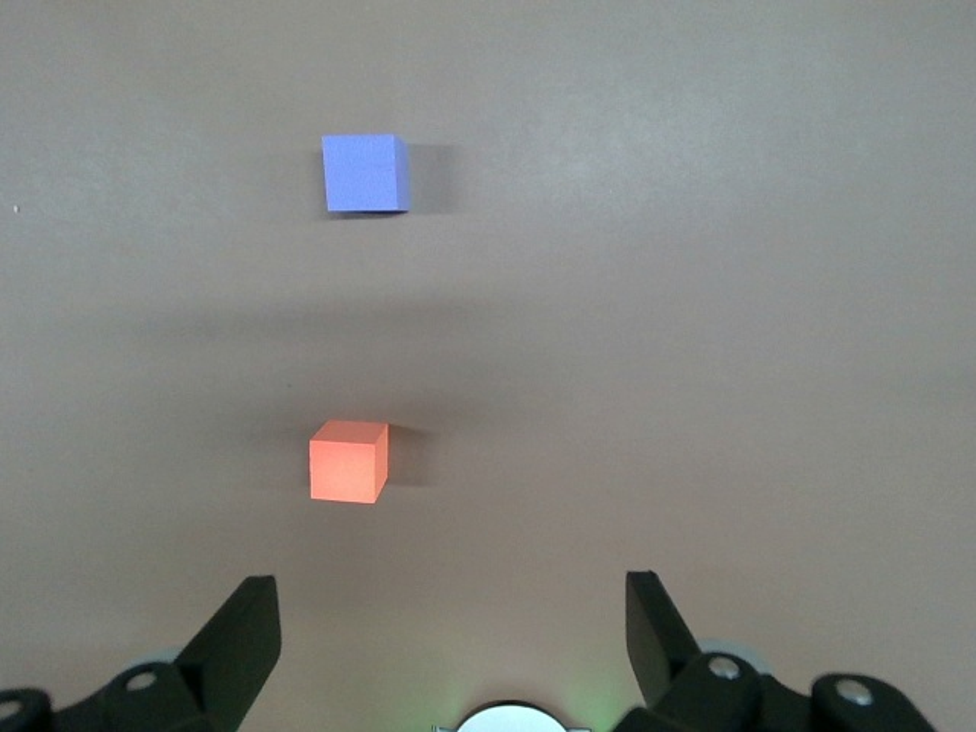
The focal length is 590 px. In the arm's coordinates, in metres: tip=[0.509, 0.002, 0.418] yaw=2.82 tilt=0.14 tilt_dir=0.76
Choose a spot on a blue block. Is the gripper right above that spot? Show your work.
Blue block: pixel (368, 166)
Where the gripper would land: (503, 328)
Offset right in the picture ~ -0.108 m
Offset up in the picture ~ 0.145 m
Picture right, in the arm's axes = (cos(yaw), sin(yaw)) = (cos(2.82), sin(2.82)) = (-0.949, 0.316)
Picture up, in the arm's axes = (-sin(yaw), cos(yaw)) = (-0.316, -0.949)
Move = offset right * picture right + offset up * picture up = -0.108 * (-0.949, 0.316) + 0.145 * (-0.316, -0.949) = (0.057, -0.172) m
Target = tip + move = (0.509, 0.002) + (0.057, -0.172) = (0.566, -0.170) m
Distance to move = sqrt(0.057**2 + (-0.172)**2) = 0.181 m
Lined up (within 0.02 m)? 0.181 >= 0.02, so no
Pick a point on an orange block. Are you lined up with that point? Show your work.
Orange block: pixel (346, 450)
Where the gripper would land: (503, 328)
Offset right in the picture ~ -0.144 m
Offset up in the picture ~ -0.105 m
Picture right, in the arm's axes = (cos(yaw), sin(yaw)) = (cos(2.82), sin(2.82)) = (-0.949, 0.316)
Picture up, in the arm's axes = (-sin(yaw), cos(yaw)) = (-0.316, -0.949)
Move = offset right * picture right + offset up * picture up = -0.144 * (-0.949, 0.316) + (-0.105) * (-0.316, -0.949) = (0.170, 0.054) m
Target = tip + move = (0.509, 0.002) + (0.170, 0.054) = (0.679, 0.056) m
Distance to move = sqrt(0.170**2 + 0.054**2) = 0.178 m
Lined up (within 0.02 m)? 0.178 >= 0.02, so no
